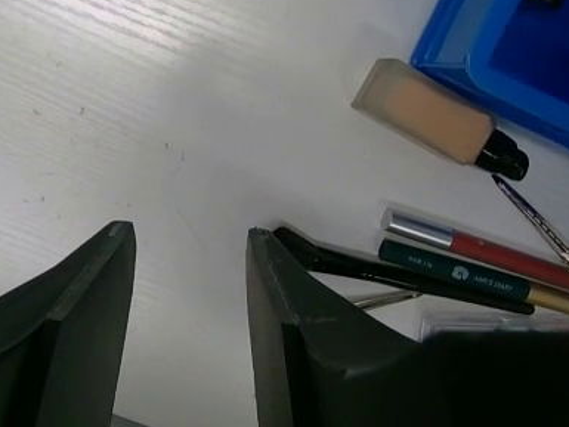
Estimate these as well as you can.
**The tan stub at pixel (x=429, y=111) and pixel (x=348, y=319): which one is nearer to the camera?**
pixel (x=348, y=319)

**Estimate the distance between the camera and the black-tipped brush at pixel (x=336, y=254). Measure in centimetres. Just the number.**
35.5

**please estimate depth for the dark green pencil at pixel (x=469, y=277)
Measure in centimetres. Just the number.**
36.4

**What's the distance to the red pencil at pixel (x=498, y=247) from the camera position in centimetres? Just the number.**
36.6

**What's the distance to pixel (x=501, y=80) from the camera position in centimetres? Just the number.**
26.1

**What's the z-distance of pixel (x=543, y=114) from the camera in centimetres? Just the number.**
26.6

